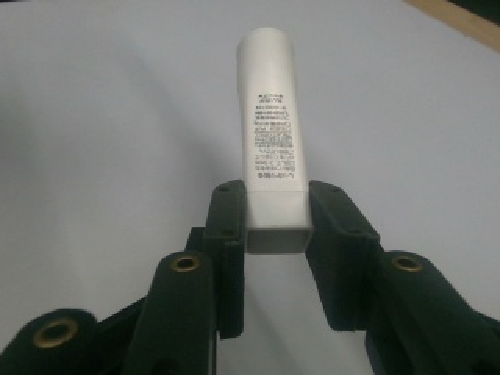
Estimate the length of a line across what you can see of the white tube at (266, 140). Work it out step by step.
Actual size ≈ 1.5 cm
Opposite edges: (244, 142), (300, 139)
Size in pixels = √((300 - 244)² + (142 - 139)²) = 56 px
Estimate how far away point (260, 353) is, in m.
0.12
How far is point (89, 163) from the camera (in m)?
0.17
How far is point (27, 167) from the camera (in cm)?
17.0
